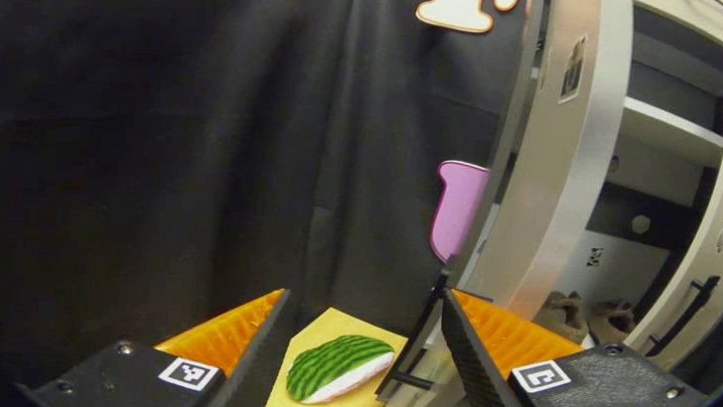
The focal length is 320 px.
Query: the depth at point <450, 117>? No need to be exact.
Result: roughly 68 centimeters
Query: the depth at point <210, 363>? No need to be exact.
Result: roughly 9 centimeters
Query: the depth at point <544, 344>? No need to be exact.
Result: roughly 10 centimeters
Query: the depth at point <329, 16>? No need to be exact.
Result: roughly 58 centimeters
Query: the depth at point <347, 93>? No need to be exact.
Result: roughly 70 centimeters
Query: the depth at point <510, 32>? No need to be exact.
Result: roughly 56 centimeters
